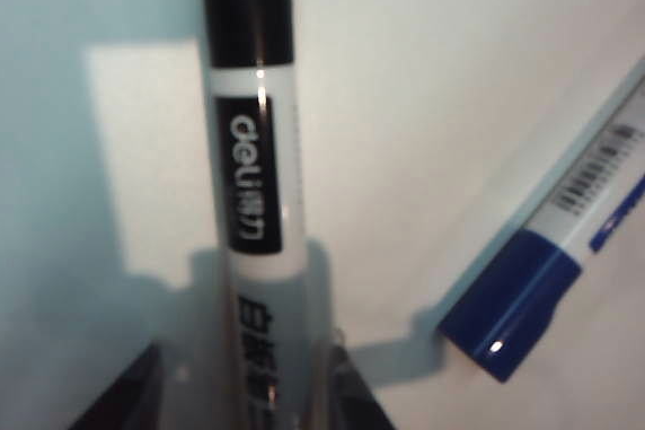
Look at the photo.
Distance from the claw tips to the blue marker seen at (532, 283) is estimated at 65 millimetres.
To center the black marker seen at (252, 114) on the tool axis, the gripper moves 2 millimetres to the right and 44 millimetres up.
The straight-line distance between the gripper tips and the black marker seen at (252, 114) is 47 millimetres.
